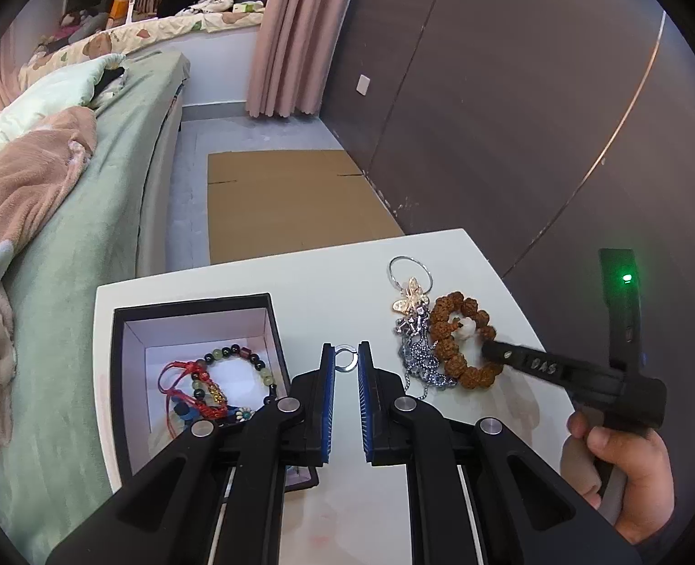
Operator: Estimate the camera's range to the spot at pixel (298, 133). In centimeters, please. Return JSON.
Robot: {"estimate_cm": 135.5}
Operator: Any idea how far the spot at pixel (271, 236) is from the spot at pixel (354, 91), in centimeters? Return JSON.
Robot: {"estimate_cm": 87.6}
Operator: What distance separates the spot at pixel (329, 103) from the camera, in centimeters? Return JSON.
Robot: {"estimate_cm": 138.8}
